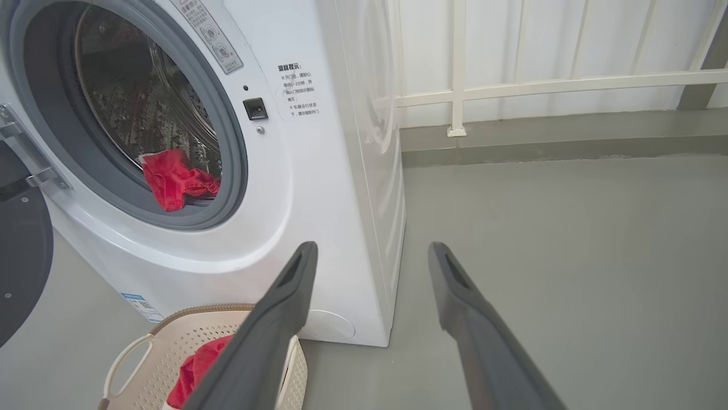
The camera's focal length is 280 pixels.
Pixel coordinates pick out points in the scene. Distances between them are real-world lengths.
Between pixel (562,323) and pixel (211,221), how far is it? The distance separating pixel (211,221) and pixel (562,323) is roughly 58.2 centimeters.
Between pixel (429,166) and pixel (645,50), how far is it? The distance separating pixel (645,50) and pixel (429,166) is roughly 69.6 centimeters.
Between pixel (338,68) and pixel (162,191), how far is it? The distance separating pixel (162,191) and pixel (338,68) is roughly 38.2 centimeters.
